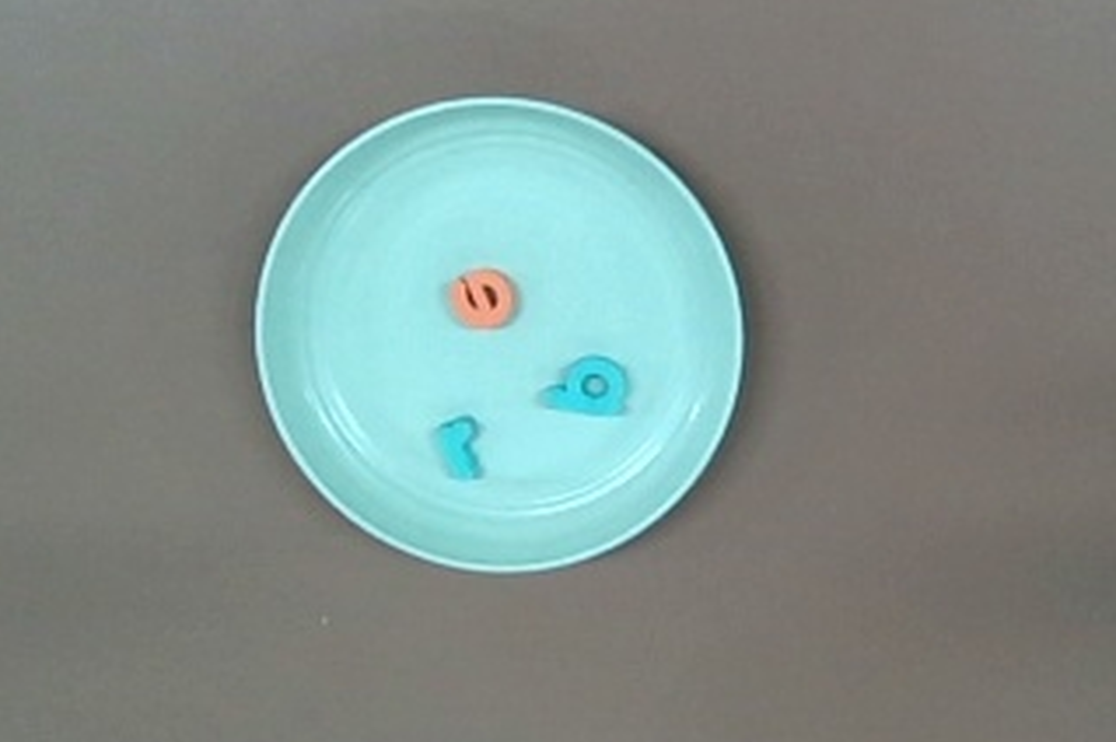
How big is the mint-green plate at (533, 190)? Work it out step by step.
Real span ≈ 19.9 cm
Edge pixels: (257, 336), (743, 336)
Span in pixels = 743 - 257 = 486 px
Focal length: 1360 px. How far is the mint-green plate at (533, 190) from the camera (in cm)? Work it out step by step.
Depth = focal length · real span / span in pixels = 1360 · 19.9 / 486 = 55.7 cm
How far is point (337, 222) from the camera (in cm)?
55.6
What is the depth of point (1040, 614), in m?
0.602
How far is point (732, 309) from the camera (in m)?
0.553
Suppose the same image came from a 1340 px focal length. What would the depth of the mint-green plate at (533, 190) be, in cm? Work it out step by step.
Depth = focal length · real span / span in pixels = 1340 · 19.9 / 486 = 54.9 cm
